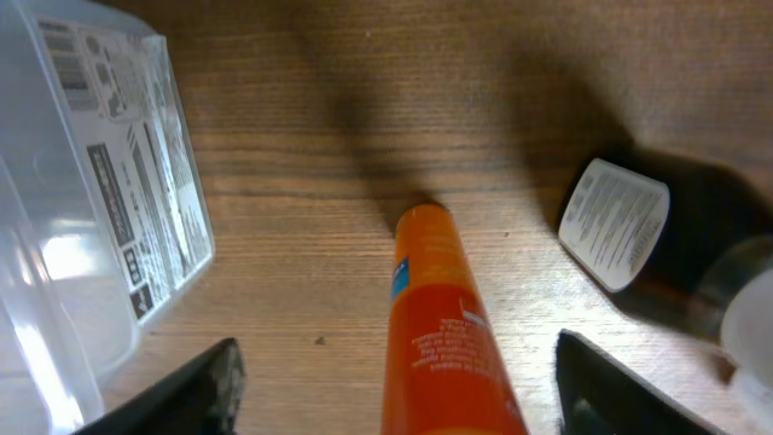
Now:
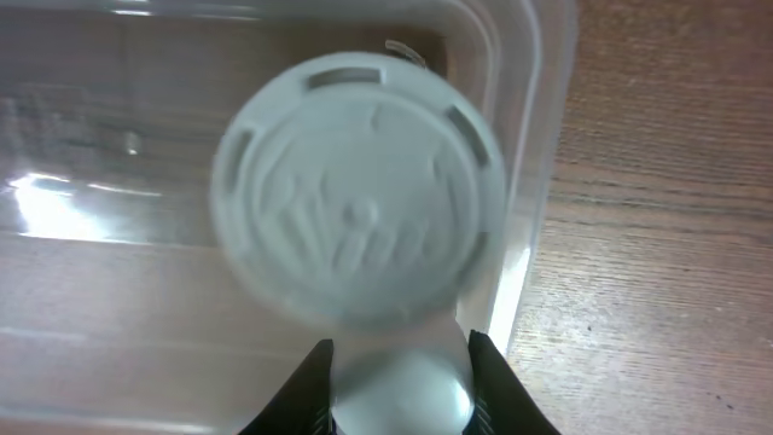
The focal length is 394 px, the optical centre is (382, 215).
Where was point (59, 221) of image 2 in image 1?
out of view
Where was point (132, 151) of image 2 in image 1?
out of view
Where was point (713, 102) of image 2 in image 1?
[465, 44]
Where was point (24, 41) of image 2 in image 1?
out of view
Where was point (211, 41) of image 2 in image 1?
out of view
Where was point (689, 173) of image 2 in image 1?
[469, 126]
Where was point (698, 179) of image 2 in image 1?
[481, 131]
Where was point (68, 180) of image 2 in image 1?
out of view
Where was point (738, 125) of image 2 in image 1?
[502, 65]
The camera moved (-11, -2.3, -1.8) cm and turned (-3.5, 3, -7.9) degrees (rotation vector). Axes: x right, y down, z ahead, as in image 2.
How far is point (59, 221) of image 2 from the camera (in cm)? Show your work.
In image 1: out of view, so can't triangulate
Depth by eye ≈ 20.9 cm
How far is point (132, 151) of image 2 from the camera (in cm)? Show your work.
In image 1: out of view, so can't triangulate
Depth by eye ≈ 19.3 cm
